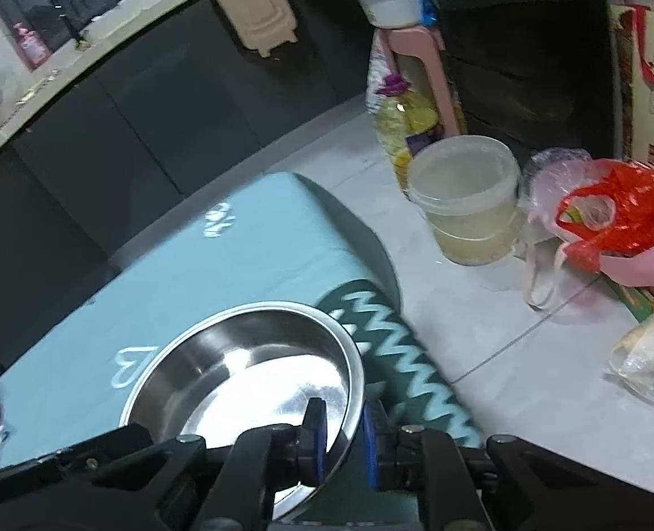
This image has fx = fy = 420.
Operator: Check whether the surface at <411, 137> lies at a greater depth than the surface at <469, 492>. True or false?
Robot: True.
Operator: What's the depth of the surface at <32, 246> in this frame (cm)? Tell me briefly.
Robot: Estimated at 104.9 centimetres.
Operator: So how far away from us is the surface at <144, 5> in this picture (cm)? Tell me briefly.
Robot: Estimated at 145.5 centimetres.
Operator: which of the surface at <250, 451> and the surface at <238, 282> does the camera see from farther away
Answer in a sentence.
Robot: It's the surface at <238, 282>.
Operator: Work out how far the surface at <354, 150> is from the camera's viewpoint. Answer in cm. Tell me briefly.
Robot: 142.6 centimetres from the camera.
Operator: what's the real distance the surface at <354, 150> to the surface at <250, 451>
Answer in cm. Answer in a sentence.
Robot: That's roughly 141.9 centimetres.
